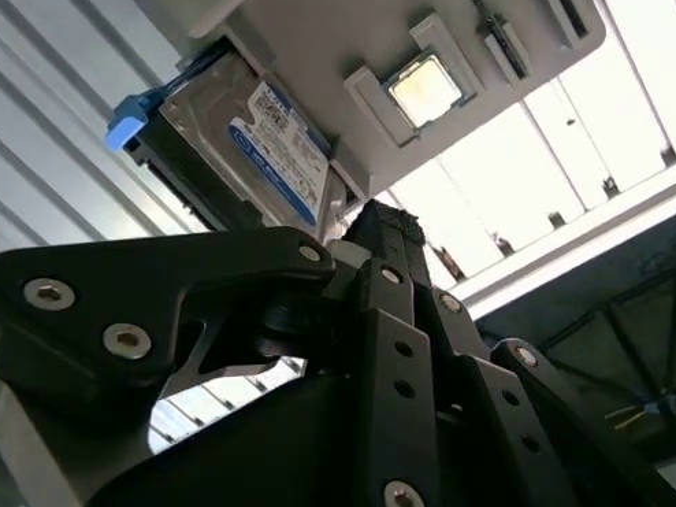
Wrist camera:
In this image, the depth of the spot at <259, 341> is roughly 11.0 cm.
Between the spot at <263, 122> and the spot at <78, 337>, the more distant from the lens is the spot at <263, 122>.
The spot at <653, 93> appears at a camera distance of 32.8 cm.
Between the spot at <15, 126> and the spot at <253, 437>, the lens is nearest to the spot at <253, 437>.
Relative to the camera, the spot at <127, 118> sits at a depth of 18.8 cm.
